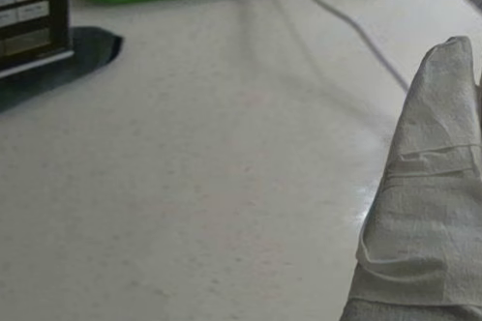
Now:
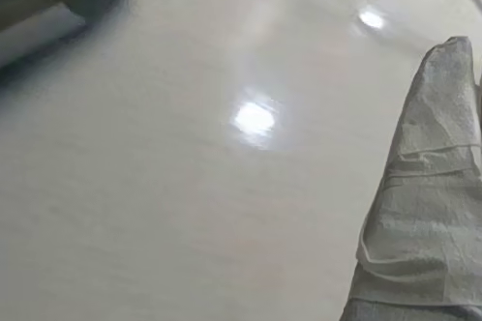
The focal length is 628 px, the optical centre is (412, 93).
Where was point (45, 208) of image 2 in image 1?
[36, 161]
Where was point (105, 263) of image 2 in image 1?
[59, 195]
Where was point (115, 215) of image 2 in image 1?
[75, 171]
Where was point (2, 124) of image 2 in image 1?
[29, 115]
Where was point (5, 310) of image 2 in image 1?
out of view
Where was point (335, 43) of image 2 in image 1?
[270, 92]
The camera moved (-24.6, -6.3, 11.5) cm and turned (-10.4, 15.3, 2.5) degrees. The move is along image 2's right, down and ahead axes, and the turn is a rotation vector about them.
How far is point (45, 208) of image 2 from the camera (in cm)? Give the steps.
Same point in image 1: (36, 161)
Lens distortion: small
Without the rotation = (36, 161) rotated by (10.4, -15.3, -2.5) degrees = (-237, 73)
Shift in x = -237 - 45 = -282 px
Pixels from centre = -237 - 412 = -649 px
Depth = (focal length * move right - pixels from centre * move ahead) / shift = (628 * (-24.6) - (-649) * 11.5) / (-282) = (-15448.8 - (-7463.5)) / (-282) = -7985.3 / (-282) = 28.3 cm
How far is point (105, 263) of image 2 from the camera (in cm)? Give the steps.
Same point in image 1: (59, 195)
Lens distortion: small
Without the rotation = (59, 195) rotated by (10.4, -15.3, -2.5) degrees = (-195, 112)
Shift in x = -195 - 105 = -300 px
Pixels from centre = -195 - 412 = -607 px
Depth = (focal length * move right - pixels from centre * move ahead) / shift = (628 * (-24.6) - (-607) * 11.5) / (-300) = (-15448.8 - (-6980.5)) / (-300) = -8468.3 / (-300) = 28.2 cm
